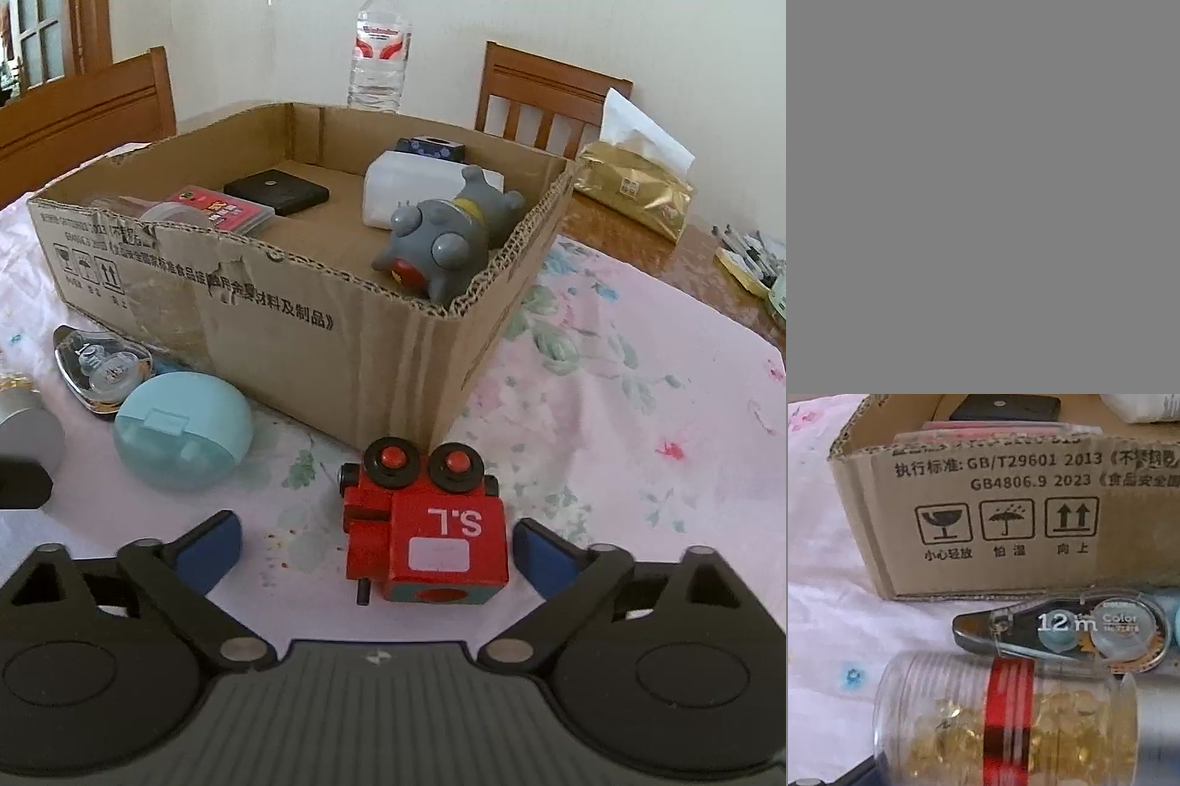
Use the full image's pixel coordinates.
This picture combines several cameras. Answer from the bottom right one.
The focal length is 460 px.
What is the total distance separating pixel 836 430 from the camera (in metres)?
0.34

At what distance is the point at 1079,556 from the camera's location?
0.18 m

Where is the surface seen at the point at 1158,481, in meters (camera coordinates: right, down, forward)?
(0.061, -0.040, 0.151)

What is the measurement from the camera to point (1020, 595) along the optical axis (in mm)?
196

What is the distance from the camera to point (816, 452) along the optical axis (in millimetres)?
312

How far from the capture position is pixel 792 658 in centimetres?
18.6

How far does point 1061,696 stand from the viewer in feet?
0.38

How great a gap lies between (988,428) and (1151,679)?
18.4 centimetres

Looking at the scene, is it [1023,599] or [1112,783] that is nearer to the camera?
[1112,783]

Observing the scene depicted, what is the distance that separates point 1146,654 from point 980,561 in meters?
0.07

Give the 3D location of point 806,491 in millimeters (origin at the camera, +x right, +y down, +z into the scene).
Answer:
(-115, -65, 275)

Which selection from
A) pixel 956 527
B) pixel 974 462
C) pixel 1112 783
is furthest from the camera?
pixel 956 527

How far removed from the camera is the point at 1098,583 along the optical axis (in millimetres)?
190

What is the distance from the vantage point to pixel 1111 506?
0.530ft

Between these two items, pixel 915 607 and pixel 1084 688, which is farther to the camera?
pixel 915 607

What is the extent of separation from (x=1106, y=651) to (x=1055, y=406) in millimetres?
194
